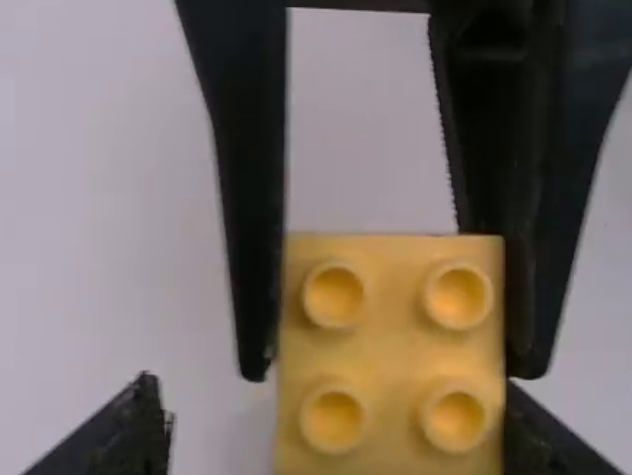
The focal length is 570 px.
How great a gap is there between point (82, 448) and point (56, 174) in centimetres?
28.4

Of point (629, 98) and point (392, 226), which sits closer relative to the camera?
point (392, 226)

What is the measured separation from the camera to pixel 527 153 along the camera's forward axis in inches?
3.00

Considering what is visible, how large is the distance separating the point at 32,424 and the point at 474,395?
9.76 inches

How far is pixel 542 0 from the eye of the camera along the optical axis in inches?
2.81

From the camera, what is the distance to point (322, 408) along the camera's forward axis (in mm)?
78

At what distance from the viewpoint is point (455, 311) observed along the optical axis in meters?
0.08

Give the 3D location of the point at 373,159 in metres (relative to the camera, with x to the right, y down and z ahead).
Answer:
(0.035, -0.048, 0.347)

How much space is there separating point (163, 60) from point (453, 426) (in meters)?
0.34

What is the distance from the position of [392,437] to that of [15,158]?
1.033 ft

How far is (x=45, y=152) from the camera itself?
1.073 feet

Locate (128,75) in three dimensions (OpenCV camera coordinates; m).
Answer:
(-0.121, -0.105, 0.358)

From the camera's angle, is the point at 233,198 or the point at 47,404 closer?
the point at 233,198

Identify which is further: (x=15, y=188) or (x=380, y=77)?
(x=380, y=77)

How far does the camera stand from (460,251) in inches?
3.10

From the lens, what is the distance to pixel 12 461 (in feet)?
0.84

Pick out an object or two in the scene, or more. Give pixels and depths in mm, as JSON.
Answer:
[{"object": "studded block", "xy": [389, 385], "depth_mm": 79}]

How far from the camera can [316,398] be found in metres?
0.08
